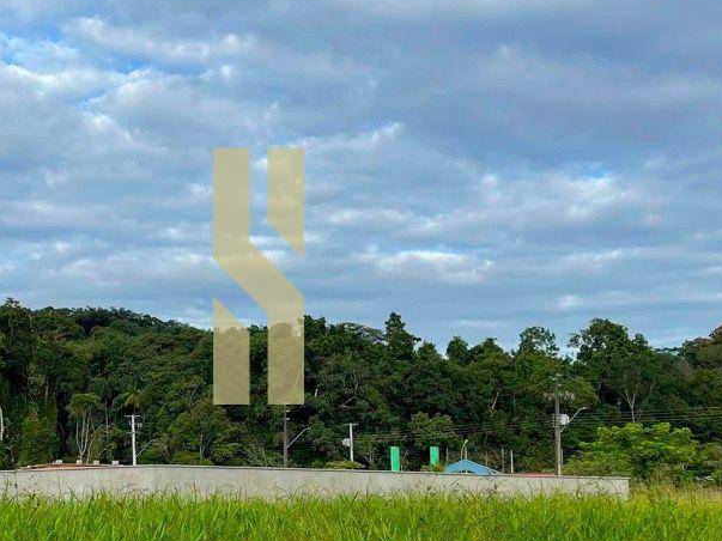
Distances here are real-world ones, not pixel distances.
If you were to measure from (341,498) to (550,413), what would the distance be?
1954 inches

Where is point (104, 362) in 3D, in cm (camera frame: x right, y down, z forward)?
(-1556, 562, 6537)

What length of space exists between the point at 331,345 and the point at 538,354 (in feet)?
44.3

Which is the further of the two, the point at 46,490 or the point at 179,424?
the point at 179,424

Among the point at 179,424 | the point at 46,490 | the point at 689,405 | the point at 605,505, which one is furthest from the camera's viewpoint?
the point at 689,405

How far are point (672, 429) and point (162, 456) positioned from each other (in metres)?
24.6

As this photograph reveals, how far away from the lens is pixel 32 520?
10.0 meters

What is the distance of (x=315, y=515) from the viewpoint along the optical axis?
39.9 ft

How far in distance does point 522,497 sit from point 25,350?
144ft

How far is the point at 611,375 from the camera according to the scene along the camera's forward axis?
70.6 metres

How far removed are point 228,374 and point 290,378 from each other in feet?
10.1

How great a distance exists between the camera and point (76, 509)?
36.4 feet

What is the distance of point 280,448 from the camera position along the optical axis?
5696cm

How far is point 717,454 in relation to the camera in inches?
2079

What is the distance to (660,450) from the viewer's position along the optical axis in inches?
1929

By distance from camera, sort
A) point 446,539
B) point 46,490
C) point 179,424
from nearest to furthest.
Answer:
1. point 446,539
2. point 46,490
3. point 179,424

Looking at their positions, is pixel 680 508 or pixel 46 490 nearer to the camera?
pixel 680 508

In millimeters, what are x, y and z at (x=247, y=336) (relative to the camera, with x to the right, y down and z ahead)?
(-6097, 3545, 57931)

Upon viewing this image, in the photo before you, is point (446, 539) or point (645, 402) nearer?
point (446, 539)

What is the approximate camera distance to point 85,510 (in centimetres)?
1110

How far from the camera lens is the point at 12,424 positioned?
5482 cm

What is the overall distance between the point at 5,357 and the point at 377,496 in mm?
43476

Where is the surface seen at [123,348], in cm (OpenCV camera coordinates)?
(-1454, 486, 6612)
